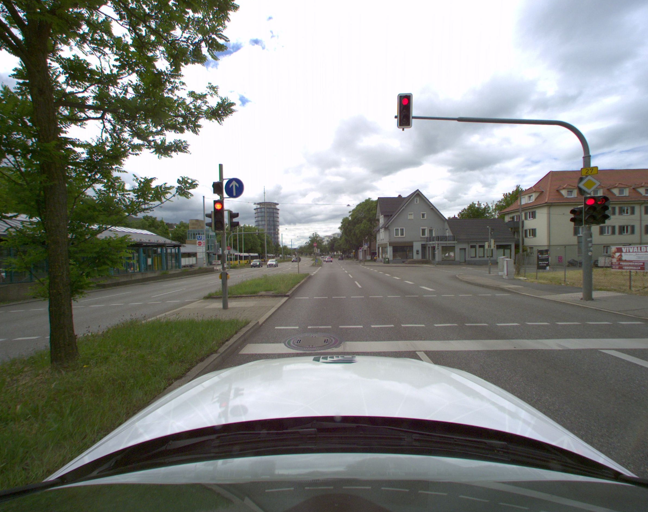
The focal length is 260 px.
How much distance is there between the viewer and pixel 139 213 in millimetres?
3535

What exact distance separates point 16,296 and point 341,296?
49.7 ft

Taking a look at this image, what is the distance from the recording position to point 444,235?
127 feet

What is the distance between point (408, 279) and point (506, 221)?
42544 mm

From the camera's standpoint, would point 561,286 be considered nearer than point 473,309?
No

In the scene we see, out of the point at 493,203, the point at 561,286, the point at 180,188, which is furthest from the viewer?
the point at 493,203

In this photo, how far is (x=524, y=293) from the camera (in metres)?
9.94

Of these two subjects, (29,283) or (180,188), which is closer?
(180,188)

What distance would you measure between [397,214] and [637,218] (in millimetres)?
35220

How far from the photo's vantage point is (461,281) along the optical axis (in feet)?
49.9

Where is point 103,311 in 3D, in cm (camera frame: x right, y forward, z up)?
(-699, 859, -175)

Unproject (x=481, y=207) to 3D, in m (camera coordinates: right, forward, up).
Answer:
(29.73, 48.72, 8.96)

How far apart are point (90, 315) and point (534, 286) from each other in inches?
636

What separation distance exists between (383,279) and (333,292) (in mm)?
6780

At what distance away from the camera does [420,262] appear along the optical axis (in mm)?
41684

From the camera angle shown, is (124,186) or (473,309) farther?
(473,309)

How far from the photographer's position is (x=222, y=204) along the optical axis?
7766 millimetres

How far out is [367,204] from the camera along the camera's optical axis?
61.6 meters

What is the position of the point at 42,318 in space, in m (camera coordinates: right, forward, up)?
(-8.25, 7.99, -1.83)

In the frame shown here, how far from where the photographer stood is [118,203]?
4010 millimetres

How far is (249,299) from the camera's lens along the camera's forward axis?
31.7 ft

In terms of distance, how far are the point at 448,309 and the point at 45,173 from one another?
27.5 ft

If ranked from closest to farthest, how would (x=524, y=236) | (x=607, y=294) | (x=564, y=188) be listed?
1. (x=607, y=294)
2. (x=564, y=188)
3. (x=524, y=236)
